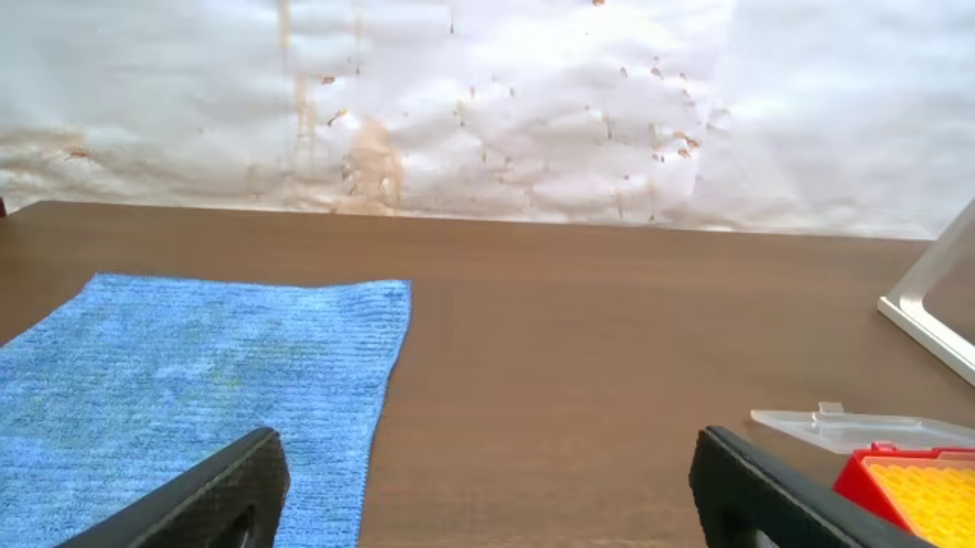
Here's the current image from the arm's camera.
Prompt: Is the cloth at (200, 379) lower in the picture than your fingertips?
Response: no

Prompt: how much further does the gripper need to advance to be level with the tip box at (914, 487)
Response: approximately 105 mm

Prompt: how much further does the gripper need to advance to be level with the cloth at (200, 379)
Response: approximately 193 mm

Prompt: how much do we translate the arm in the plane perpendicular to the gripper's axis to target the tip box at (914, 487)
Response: 201 mm to the right / 119 mm down

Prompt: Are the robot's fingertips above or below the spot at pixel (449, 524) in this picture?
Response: above

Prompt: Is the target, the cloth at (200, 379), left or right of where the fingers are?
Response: left

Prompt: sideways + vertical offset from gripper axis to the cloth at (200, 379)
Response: 208 mm to the left / 146 mm down

